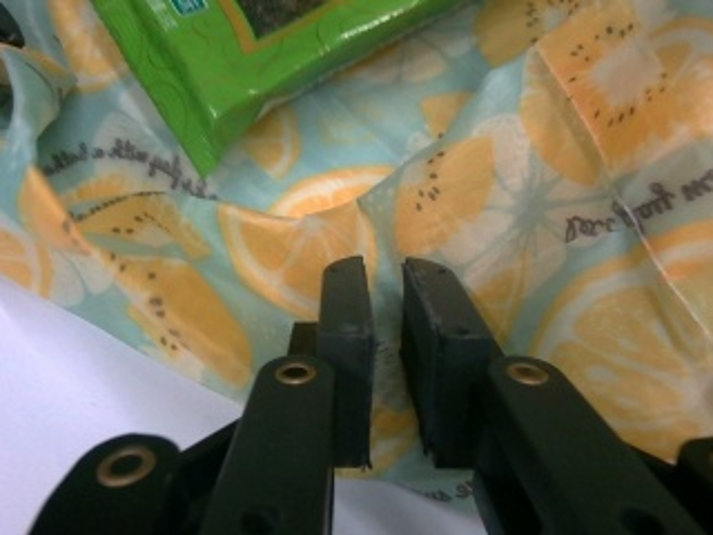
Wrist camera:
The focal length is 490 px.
What depth does the camera see the cloth at column 560, row 221 at in m? Answer in a sentence. -> Relative to the camera, the cloth at column 560, row 221 sits at a depth of 0.096 m.
Measure the straight-line distance from the spot at pixel column 103, row 121 to the cloth at column 560, row 221. (in m) Answer in a sentence. -> The Euclidean distance from the spot at pixel column 103, row 121 to the cloth at column 560, row 221 measures 0.120 m.
Are the camera and the spot at pixel column 348, row 154 more than 0.05 m apart? Write 1 for yes and 0 for no. -> 1
Please identify which of the spot at pixel column 103, row 121 and the spot at pixel column 480, row 206 is nearest the camera. Answer in a sentence. -> Of the spot at pixel column 103, row 121 and the spot at pixel column 480, row 206, the shallower in depth is the spot at pixel column 480, row 206.
What is the depth value of the spot at pixel column 217, row 313 in m? Answer in a sentence. -> The spot at pixel column 217, row 313 has a depth from the camera of 0.091 m.
What's the camera depth reading for the spot at pixel column 45, row 170 in m? Answer in a sentence. -> Measured from the camera, the spot at pixel column 45, row 170 is 0.125 m away.
What distance separates the spot at pixel column 59, row 239 from the camera in m? Answer in a sentence. -> From the viewpoint of this photo, the spot at pixel column 59, row 239 is 0.090 m away.
